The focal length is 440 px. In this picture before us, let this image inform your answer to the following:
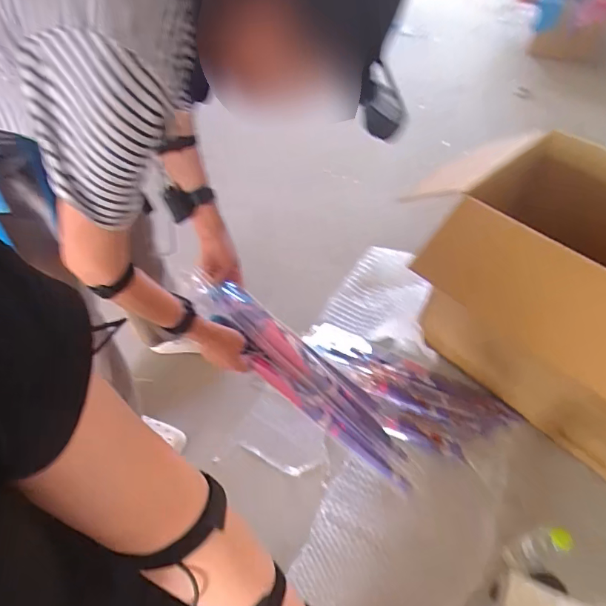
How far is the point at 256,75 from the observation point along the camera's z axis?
74.7cm

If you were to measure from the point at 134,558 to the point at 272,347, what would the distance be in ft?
1.67

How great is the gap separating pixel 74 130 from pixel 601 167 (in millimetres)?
1104

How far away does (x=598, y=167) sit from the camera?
1.03 m

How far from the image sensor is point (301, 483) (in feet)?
3.42

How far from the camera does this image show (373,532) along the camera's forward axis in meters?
0.97

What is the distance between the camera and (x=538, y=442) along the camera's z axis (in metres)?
1.09

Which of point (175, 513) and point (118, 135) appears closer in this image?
point (175, 513)

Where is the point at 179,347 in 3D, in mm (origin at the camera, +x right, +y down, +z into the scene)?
(-349, 125, 1246)

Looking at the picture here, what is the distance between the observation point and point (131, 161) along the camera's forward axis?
472 mm

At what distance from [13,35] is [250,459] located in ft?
3.06

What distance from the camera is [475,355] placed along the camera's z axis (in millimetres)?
1160

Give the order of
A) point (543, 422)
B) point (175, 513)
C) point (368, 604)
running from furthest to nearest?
point (543, 422) > point (368, 604) > point (175, 513)

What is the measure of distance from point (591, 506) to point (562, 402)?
9.18 inches

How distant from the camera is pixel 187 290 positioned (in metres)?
0.81

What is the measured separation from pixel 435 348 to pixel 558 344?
30.1 centimetres

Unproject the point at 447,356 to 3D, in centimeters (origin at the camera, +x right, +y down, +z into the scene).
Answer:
(39.6, 14.7, 120.8)

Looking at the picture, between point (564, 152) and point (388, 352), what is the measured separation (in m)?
0.66

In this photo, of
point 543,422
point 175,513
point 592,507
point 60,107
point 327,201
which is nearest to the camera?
point 175,513

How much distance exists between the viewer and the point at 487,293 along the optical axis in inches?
41.03

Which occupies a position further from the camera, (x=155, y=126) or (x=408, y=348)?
(x=408, y=348)

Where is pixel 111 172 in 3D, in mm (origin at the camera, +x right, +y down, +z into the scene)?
(-206, -140, 474)

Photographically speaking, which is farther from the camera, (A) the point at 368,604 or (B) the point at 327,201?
(B) the point at 327,201
